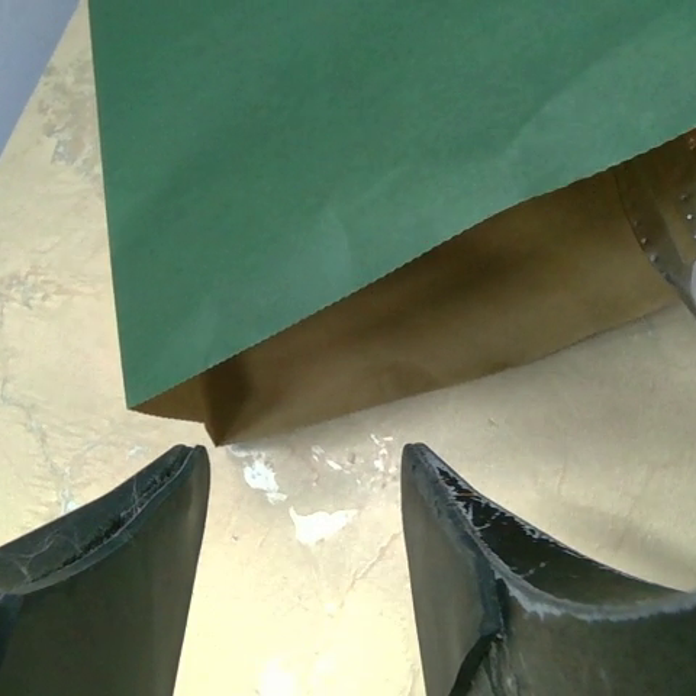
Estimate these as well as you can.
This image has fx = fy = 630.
The left/right displacement of the dark green paper bag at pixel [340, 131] relative to the tool tip is 0.009 meters right.
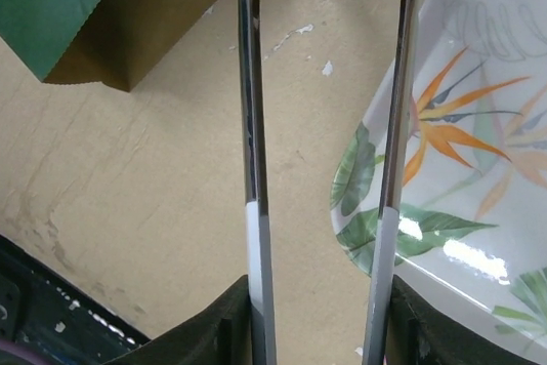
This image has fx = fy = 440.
The left/right displacement of the dark green paper bag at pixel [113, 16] relative to the tool tip is 0.115 meters left.
